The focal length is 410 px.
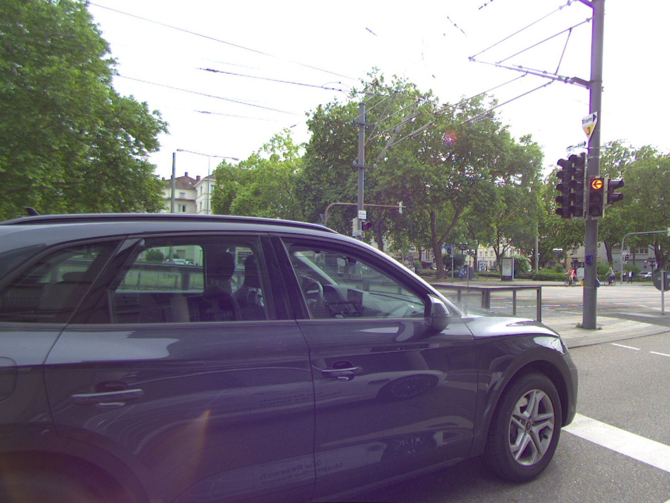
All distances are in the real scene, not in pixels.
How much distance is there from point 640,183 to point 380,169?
153ft

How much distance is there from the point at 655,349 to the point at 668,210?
64.6 m

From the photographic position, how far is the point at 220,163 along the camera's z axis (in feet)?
212

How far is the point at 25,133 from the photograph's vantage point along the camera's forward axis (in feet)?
83.4

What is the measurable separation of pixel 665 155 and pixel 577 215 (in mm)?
63832

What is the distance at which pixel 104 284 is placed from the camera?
5.66 feet

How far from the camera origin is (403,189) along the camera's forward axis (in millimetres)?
39137

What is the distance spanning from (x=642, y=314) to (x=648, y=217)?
212ft

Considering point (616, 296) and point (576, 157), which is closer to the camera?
point (576, 157)

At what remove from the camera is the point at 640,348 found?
22.0 ft

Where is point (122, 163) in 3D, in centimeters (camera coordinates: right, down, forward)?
(-1554, -619, 3079)

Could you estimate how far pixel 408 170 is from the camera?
1353 inches

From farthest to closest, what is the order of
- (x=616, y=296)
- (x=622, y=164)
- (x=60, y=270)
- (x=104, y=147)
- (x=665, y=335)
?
(x=622, y=164), (x=104, y=147), (x=616, y=296), (x=665, y=335), (x=60, y=270)

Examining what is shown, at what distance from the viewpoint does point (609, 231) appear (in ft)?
212

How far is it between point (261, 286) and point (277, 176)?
53531 mm

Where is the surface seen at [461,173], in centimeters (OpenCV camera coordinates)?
(1125, -665, 3619)

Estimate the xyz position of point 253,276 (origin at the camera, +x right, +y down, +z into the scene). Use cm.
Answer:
(-39, 12, 200)

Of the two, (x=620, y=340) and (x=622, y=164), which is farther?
(x=622, y=164)

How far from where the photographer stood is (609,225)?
61.8m

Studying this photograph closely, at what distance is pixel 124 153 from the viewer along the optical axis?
37.8m

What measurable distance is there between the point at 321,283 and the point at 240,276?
1629 mm

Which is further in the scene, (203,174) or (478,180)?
(203,174)

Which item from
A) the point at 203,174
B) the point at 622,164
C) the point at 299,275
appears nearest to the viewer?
the point at 299,275
